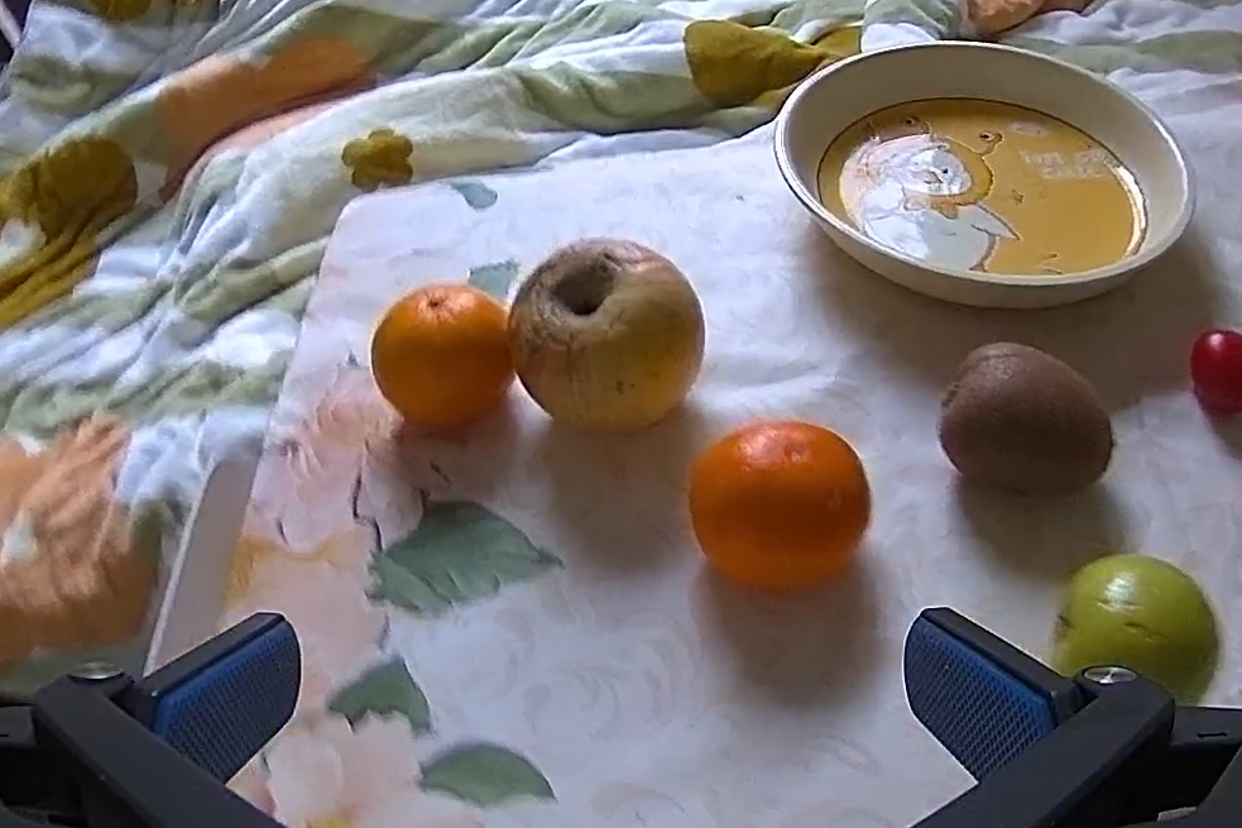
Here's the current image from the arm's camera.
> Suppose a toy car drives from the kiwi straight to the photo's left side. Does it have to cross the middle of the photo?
Yes.
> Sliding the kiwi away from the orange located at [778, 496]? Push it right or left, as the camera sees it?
Right.
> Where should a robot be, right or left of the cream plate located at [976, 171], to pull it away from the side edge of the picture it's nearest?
Left.
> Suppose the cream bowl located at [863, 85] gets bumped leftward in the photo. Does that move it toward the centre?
Yes.
